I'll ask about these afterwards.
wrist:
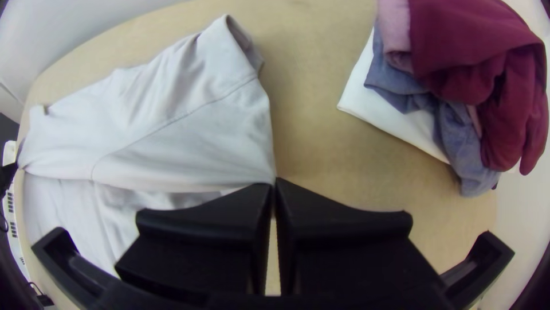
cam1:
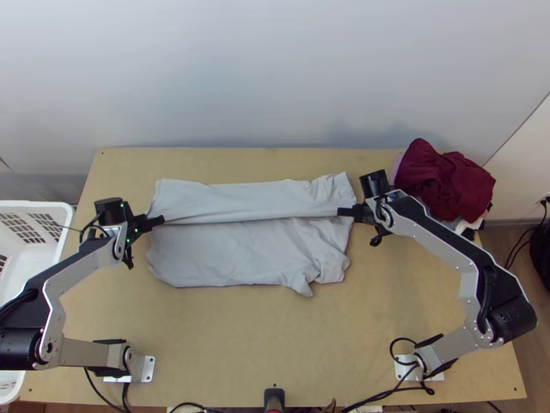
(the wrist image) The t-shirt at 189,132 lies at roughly one hundred forty-nine millimetres from the camera.
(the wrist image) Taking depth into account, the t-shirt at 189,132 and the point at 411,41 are one hundred seventy-nine millimetres apart.
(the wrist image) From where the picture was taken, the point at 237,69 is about one hundred fifty-eight millimetres away.
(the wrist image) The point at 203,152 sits one hundred forty-one millimetres from the camera.
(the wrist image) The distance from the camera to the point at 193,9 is two hundred thirty-nine millimetres.
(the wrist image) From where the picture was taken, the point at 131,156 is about one hundred forty-two millimetres away.
